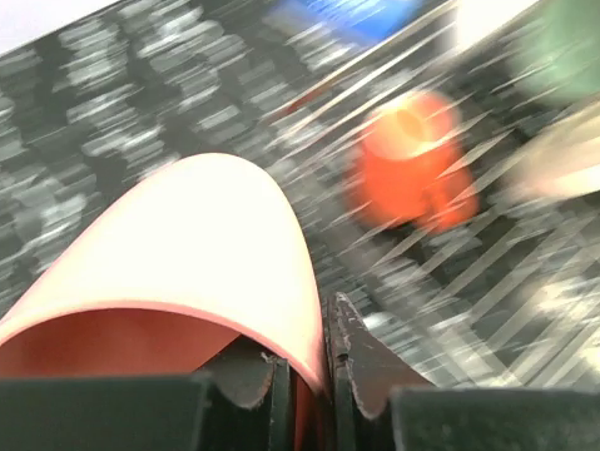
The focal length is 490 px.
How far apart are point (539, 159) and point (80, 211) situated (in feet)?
1.514

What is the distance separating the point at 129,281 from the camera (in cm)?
9.2

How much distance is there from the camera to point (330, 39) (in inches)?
23.79

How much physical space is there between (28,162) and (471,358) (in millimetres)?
506

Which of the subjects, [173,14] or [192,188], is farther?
[173,14]

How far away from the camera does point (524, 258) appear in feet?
1.551

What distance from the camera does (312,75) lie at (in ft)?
1.910

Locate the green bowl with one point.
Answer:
(574, 43)

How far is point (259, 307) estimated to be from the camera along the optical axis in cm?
9.7

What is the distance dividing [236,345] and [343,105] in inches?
19.39

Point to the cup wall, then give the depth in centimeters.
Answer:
(189,249), 10.6 centimeters

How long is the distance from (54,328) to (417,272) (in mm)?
391

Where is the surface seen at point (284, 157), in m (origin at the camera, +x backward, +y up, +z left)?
(-0.535, 0.074, 0.016)

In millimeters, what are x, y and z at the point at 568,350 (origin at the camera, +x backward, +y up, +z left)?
(-433, -115, -247)

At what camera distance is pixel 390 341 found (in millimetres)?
446

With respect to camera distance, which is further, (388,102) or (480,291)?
(388,102)

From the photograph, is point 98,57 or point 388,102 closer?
point 388,102

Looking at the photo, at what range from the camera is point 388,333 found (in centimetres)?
44.9

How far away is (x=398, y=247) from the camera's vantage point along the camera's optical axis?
0.484 meters
